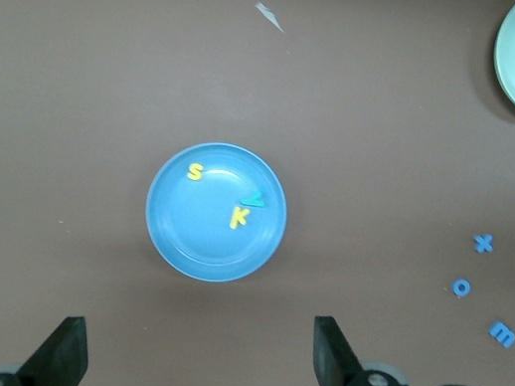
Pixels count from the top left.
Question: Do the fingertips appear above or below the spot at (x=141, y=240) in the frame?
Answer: below

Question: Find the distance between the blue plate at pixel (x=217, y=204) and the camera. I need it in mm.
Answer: about 563 mm

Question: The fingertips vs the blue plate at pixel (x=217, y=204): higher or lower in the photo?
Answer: lower

